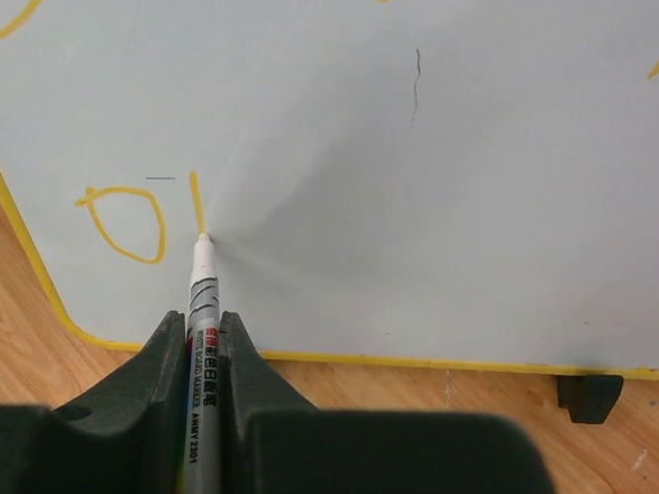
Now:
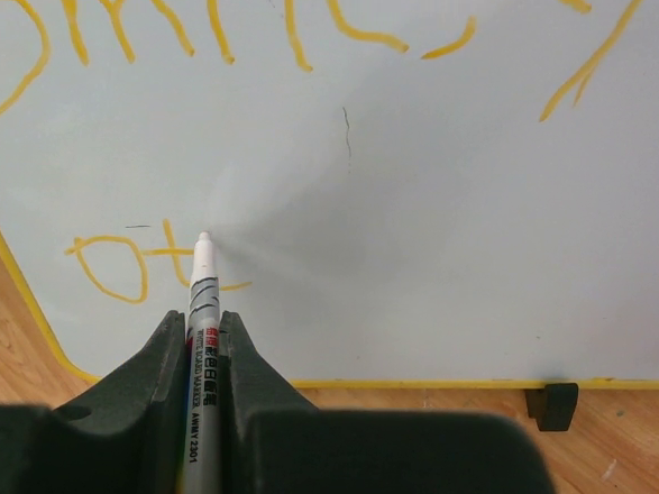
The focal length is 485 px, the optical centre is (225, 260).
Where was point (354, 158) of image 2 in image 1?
[418, 108]
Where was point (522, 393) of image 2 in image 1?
[552, 379]
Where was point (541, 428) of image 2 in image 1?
[574, 419]
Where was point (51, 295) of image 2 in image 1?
[53, 256]
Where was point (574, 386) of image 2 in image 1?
[618, 378]
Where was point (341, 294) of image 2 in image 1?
[380, 266]
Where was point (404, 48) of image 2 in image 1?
out of view
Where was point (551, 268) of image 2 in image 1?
[614, 245]
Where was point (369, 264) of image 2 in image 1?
[416, 233]
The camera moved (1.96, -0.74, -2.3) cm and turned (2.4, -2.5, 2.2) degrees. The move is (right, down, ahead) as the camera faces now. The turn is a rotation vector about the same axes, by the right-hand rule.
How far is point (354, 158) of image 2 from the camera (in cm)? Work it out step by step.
Match in image 1: (418, 108)
Lens distortion: small
Corrected for the turn = (418, 108) rotated by (-2.4, 2.5, -2.2) degrees = (435, 120)
Shift in x = 435 − 354 = 81 px
Pixels from centre = 435 − 225 = 210 px
Depth = (focal length × move right − pixels from centre × move ahead) / shift = (485 × 1.96 − 210 × (-2.3)) / 81 = (950.6 − (-483)) / 81 = 1433.6 / 81 = 17.7 cm
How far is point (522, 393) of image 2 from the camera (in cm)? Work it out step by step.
Match in image 1: (552, 379)
Lens distortion: small
Corrected for the turn = (552, 379) rotated by (-2.4, 2.5, -2.2) degrees = (593, 391)
Shift in x = 593 − 522 = 71 px
Pixels from centre = 593 − 225 = 368 px
Depth = (focal length × move right − pixels from centre × move ahead) / shift = (485 × 1.96 − 368 × (-2.3)) / 71 = (950.6 − (-846.4)) / 71 = 1797 / 71 = 25.3 cm
